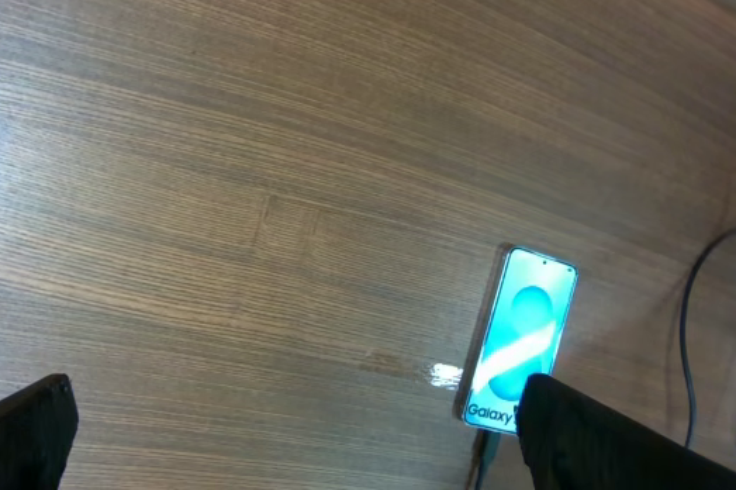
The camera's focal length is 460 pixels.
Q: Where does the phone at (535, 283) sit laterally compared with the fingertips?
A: right: 18.9 centimeters
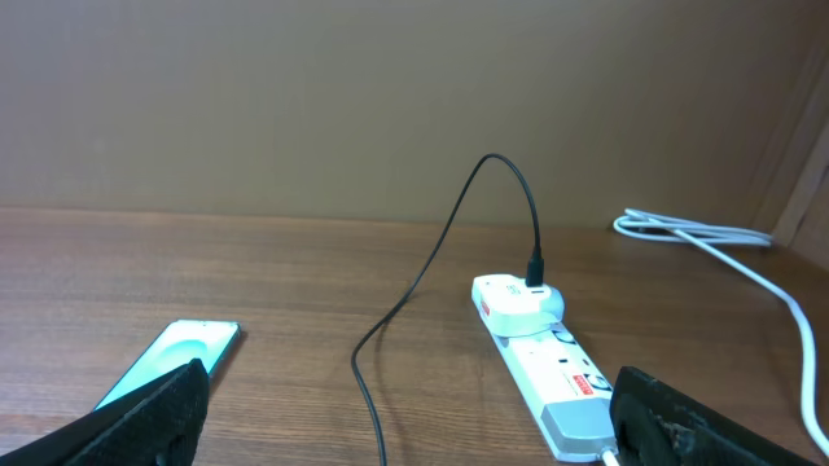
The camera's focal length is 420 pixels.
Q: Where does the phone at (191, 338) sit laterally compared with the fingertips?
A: left: 19.7 centimeters
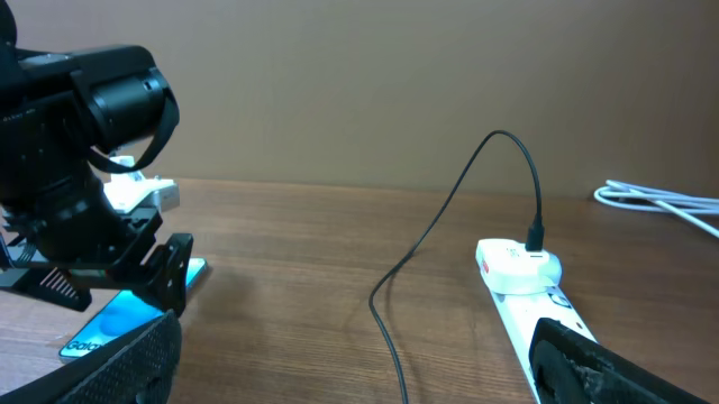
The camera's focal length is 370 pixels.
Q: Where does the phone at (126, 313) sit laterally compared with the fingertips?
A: left: 22.4 centimeters
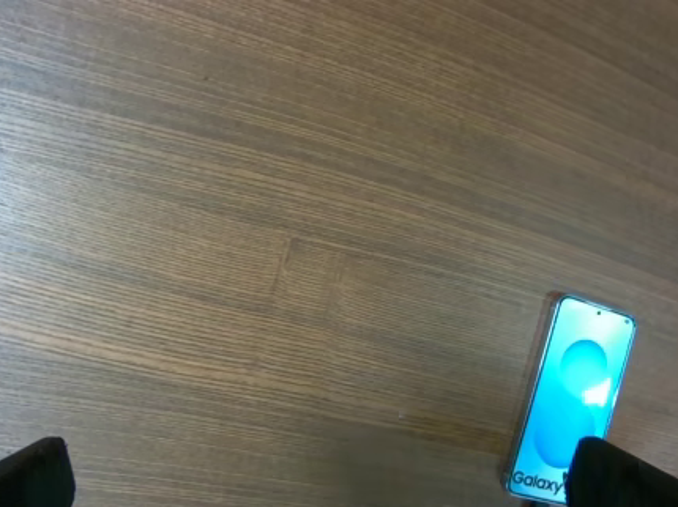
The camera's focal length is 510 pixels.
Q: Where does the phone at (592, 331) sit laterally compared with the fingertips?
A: right: 19.3 centimeters
